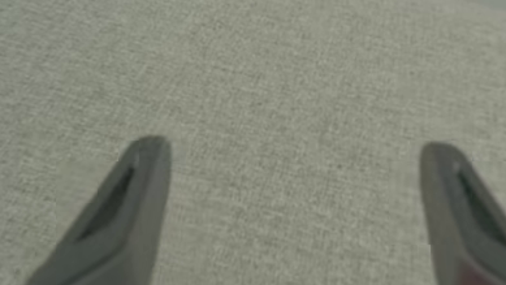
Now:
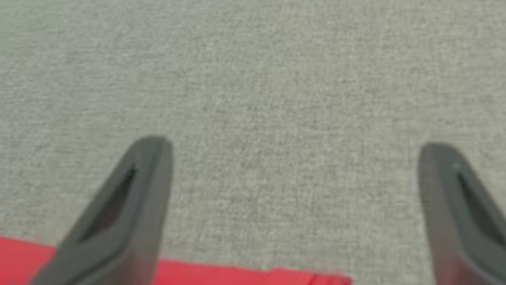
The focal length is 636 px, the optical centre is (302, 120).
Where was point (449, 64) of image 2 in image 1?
out of view
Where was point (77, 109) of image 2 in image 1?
out of view
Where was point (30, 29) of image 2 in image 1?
out of view
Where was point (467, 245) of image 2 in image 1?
on the gripper
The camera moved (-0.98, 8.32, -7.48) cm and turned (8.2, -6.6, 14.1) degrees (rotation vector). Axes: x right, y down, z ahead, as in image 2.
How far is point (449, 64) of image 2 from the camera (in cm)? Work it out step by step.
Match in image 1: out of view, so can't triangulate
Estimated depth ≈ 22.5 cm
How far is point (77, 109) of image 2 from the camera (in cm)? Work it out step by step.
Match in image 1: out of view, so can't triangulate
Estimated depth ≈ 23.9 cm
